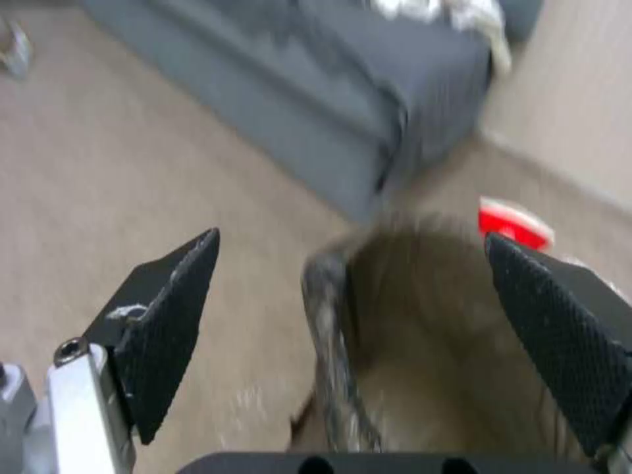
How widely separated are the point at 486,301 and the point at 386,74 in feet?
1.101

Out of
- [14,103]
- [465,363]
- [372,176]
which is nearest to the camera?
[465,363]

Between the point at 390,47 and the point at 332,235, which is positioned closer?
the point at 390,47

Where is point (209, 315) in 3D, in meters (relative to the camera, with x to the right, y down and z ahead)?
(-0.166, 0.086, 0.508)

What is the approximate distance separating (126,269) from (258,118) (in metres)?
0.410

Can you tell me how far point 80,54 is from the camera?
100.1 centimetres

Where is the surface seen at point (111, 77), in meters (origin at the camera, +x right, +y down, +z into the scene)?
(-0.597, -0.365, 0.939)

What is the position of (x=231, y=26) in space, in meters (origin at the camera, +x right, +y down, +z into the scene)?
(-0.189, -0.368, 0.727)

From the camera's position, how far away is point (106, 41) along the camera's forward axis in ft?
3.572

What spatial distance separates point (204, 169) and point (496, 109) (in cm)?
100.2

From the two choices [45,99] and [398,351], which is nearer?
[398,351]

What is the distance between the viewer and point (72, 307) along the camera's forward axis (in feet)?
1.545

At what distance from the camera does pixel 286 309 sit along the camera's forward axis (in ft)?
1.793

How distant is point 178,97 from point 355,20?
0.570m

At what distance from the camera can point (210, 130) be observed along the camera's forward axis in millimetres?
856

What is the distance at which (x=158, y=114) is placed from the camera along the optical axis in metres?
0.855

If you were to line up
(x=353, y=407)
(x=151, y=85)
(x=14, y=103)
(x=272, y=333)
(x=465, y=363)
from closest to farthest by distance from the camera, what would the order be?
(x=353, y=407)
(x=465, y=363)
(x=272, y=333)
(x=14, y=103)
(x=151, y=85)

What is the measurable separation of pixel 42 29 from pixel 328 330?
1.375 meters

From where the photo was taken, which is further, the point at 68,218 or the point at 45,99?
the point at 45,99

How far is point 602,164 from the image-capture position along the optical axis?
1005mm

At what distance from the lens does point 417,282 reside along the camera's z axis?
33.6 cm

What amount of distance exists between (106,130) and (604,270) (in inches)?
48.70

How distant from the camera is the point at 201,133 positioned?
83.8 cm
